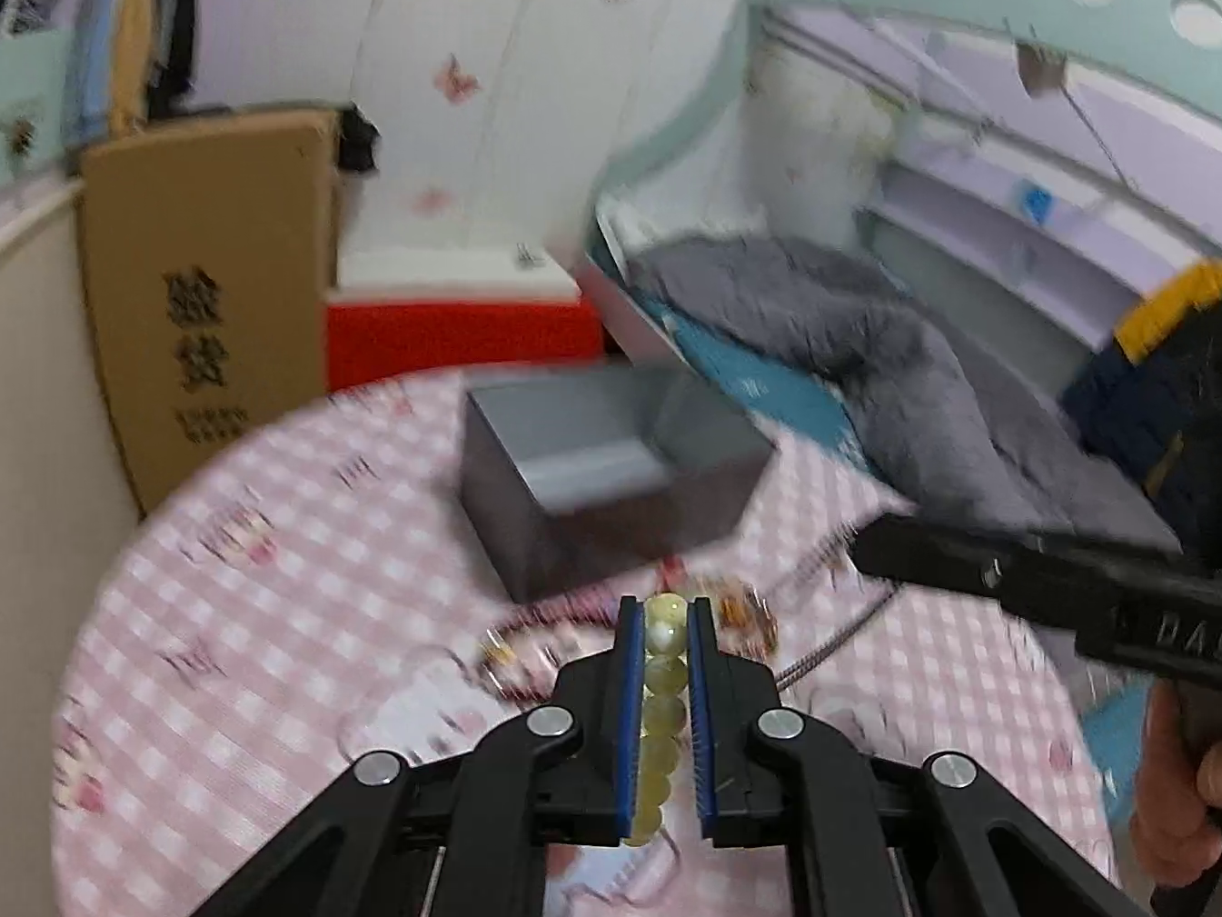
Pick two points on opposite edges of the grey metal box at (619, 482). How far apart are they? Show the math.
True span ≈ 11.1 cm
Edges: (586, 369), (643, 565)
Apparent span = √((643 − 586)² + (565 − 369)²) = 204 px
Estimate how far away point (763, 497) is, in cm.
36.9
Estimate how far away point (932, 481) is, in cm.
83.3
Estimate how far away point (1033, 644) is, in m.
0.328
